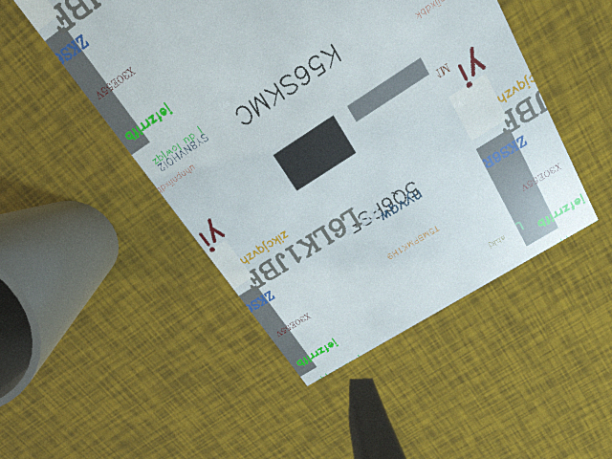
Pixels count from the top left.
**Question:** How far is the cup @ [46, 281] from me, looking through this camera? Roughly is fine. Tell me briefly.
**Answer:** The cup @ [46, 281] sits 17 centimeters from the camera.

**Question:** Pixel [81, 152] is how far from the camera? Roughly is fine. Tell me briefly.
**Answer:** The depth of pixel [81, 152] is 24 centimeters.

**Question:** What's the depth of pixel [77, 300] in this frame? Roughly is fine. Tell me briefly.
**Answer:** Pixel [77, 300] sits 20 centimeters from the camera.

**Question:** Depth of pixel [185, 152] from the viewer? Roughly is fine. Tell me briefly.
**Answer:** Pixel [185, 152] sits 25 centimeters from the camera.

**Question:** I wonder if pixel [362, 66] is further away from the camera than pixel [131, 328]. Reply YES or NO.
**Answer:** NO

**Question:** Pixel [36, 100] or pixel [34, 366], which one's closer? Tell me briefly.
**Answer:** Comparing pixel [34, 366] and pixel [36, 100], the smaller distance from the camera belongs to pixel [34, 366].

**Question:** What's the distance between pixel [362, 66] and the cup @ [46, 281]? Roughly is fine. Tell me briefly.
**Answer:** Measured in 3D, the distance from pixel [362, 66] to the cup @ [46, 281] is 18 centimeters.

